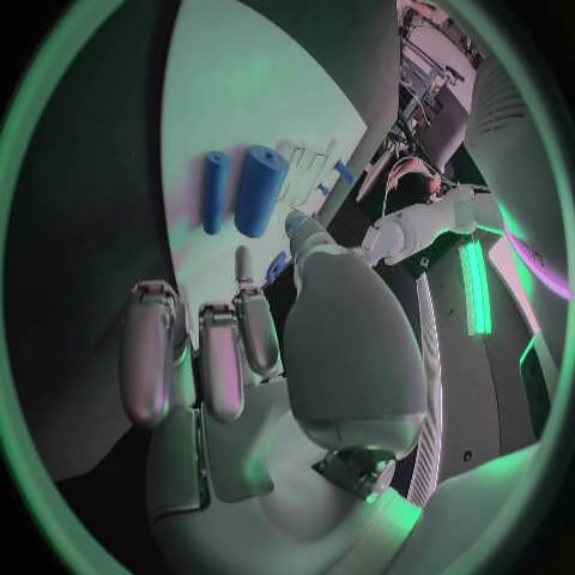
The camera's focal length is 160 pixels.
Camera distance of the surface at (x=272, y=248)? 12.3 inches
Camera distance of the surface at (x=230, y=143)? 3.6 inches
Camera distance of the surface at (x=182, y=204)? 3.6 inches
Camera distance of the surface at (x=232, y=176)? 4.5 inches
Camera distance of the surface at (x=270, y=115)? 3.8 inches
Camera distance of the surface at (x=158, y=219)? 3.3 inches
